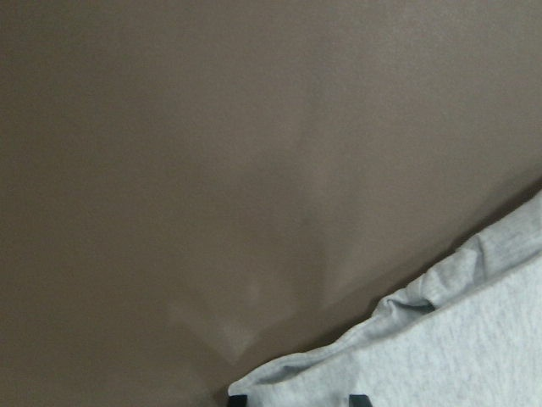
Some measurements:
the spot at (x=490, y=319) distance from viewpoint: 163 mm.
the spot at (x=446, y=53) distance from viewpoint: 160 mm.
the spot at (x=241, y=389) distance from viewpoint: 151 mm.
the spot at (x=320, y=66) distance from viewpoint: 146 mm.
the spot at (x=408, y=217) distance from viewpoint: 167 mm.
